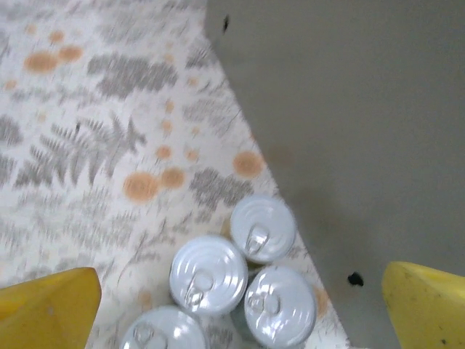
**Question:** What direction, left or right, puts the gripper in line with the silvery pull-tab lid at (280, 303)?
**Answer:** Going by the photo, right.

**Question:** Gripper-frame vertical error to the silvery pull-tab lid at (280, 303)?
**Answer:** 0.157 m down.

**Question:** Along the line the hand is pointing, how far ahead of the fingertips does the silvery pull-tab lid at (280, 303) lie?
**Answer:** Approximately 0.120 m.

